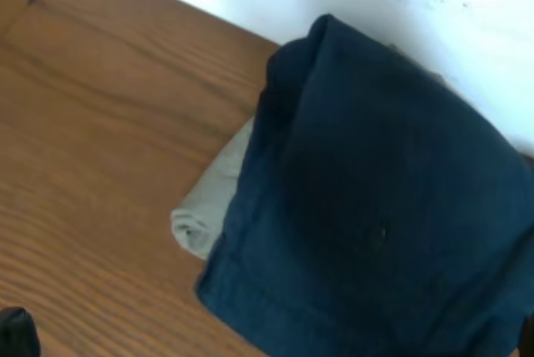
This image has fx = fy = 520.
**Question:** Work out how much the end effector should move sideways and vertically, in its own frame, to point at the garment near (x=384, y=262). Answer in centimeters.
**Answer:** 7.7 to the right; 16.9 down

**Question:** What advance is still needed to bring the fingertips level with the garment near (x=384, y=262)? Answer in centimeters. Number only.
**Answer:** 23.5

